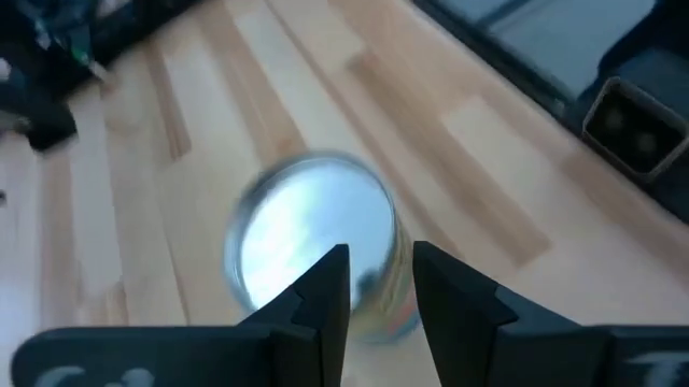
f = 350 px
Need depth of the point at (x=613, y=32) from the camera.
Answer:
22 cm.
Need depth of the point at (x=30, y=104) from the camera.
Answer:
17 cm.
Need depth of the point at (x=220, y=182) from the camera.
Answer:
28 cm.
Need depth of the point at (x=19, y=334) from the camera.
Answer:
28 cm.
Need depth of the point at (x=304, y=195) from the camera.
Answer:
13 cm.
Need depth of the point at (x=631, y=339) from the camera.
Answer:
4 cm.
